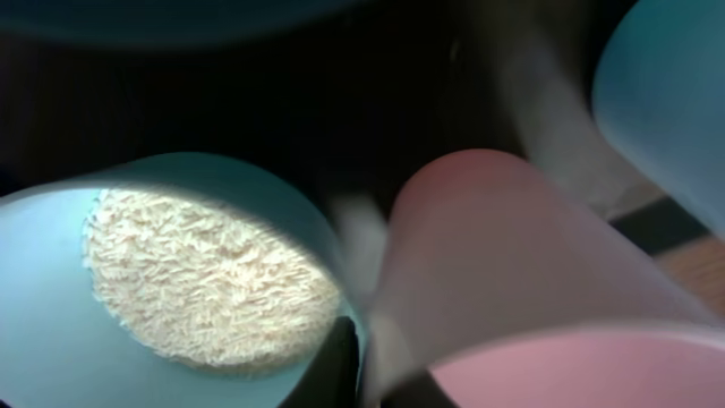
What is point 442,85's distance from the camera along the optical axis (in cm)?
11.8

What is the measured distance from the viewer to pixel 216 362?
0.158 metres

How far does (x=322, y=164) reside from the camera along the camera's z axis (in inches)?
5.14

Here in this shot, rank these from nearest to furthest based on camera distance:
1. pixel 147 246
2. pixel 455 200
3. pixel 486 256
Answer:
pixel 486 256 → pixel 455 200 → pixel 147 246

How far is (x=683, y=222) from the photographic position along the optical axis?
14.4 cm

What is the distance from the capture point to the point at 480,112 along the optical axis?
0.122m

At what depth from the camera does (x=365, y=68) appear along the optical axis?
0.116m

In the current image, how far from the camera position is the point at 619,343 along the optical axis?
9.6 centimetres

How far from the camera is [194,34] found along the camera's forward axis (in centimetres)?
11.0

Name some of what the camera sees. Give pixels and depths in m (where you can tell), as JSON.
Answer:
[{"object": "cup", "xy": [532, 249]}, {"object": "white bowl", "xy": [57, 339], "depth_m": 0.132}]

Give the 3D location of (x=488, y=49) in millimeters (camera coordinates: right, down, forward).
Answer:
(38, -48, 113)

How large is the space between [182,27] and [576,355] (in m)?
0.149

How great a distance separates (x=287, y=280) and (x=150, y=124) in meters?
0.072

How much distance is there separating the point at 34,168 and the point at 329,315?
0.392 feet

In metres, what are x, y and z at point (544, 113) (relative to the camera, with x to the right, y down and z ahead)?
(0.060, -0.030, 0.123)

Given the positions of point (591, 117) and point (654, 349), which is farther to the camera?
point (591, 117)

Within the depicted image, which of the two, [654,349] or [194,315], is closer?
[654,349]

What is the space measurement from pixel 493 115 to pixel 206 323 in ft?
0.444
